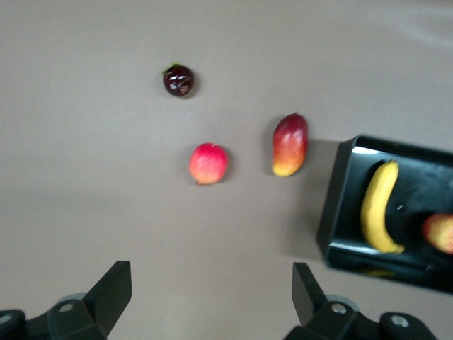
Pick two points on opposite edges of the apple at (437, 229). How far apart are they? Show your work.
Real size ≈ 6.8 cm
Opposite edges: (437, 213), (437, 249)
Apparent size = 249 - 213 = 36 px
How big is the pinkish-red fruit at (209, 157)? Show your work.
Real size ≈ 8.4 cm
Opposite edges: (201, 184), (215, 143)
Apparent size = √((215 - 201)² + (184 - 143)²) = 43 px
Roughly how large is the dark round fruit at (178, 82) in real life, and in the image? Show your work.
Real size ≈ 6.0 cm
Opposite edges: (178, 64), (178, 95)
Apparent size = 95 - 64 = 31 px
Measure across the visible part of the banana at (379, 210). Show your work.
Real size ≈ 16.6 cm
Opposite edges: (377, 169), (383, 252)
Apparent size = √((383 - 377)² + (252 - 169)²) = 83 px
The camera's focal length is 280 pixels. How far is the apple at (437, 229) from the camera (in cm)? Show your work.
Distance from the camera = focal length × real size / apparent size = 280 × 6.8 / 36 = 52.9 cm
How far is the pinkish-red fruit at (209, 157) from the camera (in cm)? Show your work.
Distance from the camera = focal length × real size / apparent size = 280 × 8.4 / 43 = 54.7 cm
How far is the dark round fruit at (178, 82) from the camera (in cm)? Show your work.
Distance from the camera = focal length × real size / apparent size = 280 × 6.0 / 31 = 54.2 cm
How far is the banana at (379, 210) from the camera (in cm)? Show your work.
Distance from the camera = focal length × real size / apparent size = 280 × 16.6 / 83 = 56.0 cm
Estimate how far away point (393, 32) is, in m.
0.532
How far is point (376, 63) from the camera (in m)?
0.540
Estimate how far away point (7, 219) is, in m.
0.622
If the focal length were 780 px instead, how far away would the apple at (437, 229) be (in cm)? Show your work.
Distance from the camera = focal length × real size / apparent size = 780 × 6.8 / 36 = 147.3 cm
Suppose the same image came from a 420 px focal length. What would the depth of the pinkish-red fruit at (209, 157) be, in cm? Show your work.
Distance from the camera = focal length × real size / apparent size = 420 × 8.4 / 43 = 82.0 cm
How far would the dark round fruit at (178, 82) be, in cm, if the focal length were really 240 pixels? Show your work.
Distance from the camera = focal length × real size / apparent size = 240 × 6.0 / 31 = 46.5 cm
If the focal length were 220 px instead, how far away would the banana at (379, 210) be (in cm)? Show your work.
Distance from the camera = focal length × real size / apparent size = 220 × 16.6 / 83 = 44.0 cm
